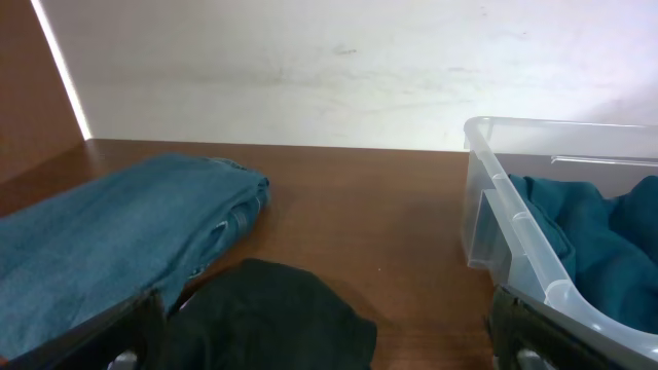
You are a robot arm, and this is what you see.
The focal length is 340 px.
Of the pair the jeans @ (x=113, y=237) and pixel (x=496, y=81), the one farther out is pixel (x=496, y=81).
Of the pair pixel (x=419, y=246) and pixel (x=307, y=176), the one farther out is pixel (x=307, y=176).
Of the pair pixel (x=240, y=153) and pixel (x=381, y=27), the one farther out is pixel (x=240, y=153).
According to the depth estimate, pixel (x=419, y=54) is 0.539 meters from the camera.
